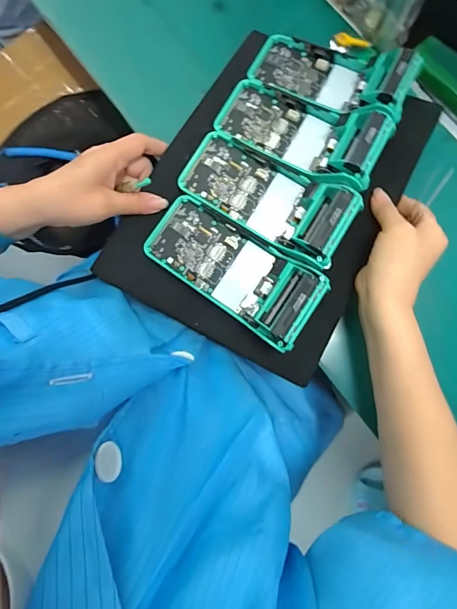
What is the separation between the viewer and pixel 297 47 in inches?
15.29

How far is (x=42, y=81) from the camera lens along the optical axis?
588 millimetres

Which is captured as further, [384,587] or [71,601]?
[384,587]

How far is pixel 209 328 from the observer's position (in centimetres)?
39.5

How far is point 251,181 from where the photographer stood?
1.224 feet

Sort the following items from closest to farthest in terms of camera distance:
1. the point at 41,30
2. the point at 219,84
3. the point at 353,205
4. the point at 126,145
the point at 353,205, the point at 126,145, the point at 219,84, the point at 41,30

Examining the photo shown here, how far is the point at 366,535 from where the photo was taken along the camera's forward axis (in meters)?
0.300

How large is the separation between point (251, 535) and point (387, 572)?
107mm

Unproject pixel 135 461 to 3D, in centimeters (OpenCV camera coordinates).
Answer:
(-5.4, 9.0, 24.6)

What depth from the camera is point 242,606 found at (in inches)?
8.11

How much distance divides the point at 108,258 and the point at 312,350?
8.93 inches

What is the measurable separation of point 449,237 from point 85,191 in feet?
1.436

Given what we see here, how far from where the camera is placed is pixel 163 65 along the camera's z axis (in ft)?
1.475

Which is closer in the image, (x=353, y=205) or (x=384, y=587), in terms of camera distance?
(x=384, y=587)

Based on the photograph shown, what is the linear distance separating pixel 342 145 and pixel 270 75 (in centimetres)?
13.7

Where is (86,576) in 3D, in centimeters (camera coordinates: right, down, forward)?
(-5.9, 11.1, 18.3)

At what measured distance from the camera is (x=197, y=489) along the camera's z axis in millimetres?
246

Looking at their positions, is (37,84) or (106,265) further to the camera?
(37,84)

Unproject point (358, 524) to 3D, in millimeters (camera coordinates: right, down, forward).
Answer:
(103, 165, 312)

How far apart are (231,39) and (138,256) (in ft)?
1.011

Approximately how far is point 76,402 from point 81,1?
1.652 feet

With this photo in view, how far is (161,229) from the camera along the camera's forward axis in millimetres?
375

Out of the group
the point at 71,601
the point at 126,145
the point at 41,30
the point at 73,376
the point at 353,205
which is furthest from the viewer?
the point at 41,30
